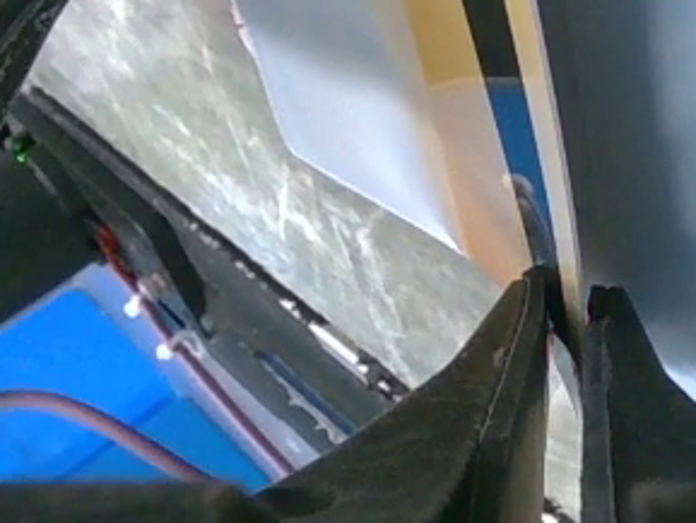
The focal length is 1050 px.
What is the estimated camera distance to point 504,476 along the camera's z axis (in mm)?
83

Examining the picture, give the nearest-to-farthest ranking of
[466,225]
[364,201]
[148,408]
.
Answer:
1. [466,225]
2. [364,201]
3. [148,408]

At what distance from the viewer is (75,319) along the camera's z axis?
0.764 m

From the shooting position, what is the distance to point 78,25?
35.0 centimetres

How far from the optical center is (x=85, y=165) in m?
0.462

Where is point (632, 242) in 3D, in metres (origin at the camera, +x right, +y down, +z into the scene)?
(0.037, -0.002, 0.133)

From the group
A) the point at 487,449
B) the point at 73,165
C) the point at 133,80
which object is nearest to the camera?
the point at 487,449

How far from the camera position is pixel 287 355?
1.321 ft

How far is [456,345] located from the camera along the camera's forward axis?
24.8 cm

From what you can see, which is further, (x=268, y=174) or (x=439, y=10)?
(x=268, y=174)

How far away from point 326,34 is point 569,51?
6.1 cm

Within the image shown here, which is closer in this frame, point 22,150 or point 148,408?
point 22,150

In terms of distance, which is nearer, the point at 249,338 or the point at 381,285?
the point at 381,285

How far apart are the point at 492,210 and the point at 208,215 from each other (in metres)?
0.222

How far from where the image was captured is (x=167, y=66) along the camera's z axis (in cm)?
29.9

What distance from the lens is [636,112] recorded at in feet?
0.383

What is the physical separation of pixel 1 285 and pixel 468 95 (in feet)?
1.239

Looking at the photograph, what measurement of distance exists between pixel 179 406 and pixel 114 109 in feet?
1.202

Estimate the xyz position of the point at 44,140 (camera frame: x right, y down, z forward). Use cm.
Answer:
(-12.5, -5.3, 48.6)

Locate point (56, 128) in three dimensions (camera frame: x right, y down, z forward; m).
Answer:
(-0.118, -0.057, 0.477)

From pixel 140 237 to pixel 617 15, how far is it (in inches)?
13.62

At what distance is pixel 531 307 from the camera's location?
12.9 centimetres

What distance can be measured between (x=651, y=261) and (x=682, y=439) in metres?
0.051
